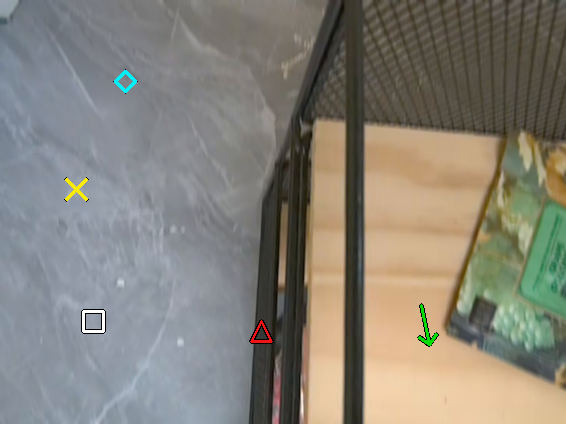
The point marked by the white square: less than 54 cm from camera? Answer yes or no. Yes.
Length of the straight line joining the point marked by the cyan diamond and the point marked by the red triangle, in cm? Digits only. 18
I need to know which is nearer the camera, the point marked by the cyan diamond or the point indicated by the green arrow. point indicated by the green arrow
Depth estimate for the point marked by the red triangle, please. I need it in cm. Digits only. 32
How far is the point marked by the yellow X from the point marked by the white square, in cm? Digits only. 8
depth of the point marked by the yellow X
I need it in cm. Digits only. 34
